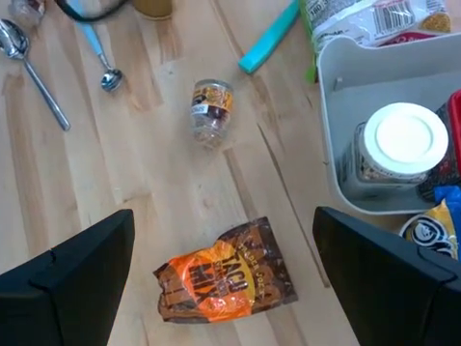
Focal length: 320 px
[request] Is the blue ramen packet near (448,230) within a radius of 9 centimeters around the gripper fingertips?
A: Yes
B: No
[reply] B
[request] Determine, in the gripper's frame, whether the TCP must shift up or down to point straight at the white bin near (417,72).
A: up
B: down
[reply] A
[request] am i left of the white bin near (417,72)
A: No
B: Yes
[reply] B
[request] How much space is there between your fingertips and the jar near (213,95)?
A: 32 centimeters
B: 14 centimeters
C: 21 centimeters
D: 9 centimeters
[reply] C
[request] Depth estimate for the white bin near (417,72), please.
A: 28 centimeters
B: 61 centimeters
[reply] A
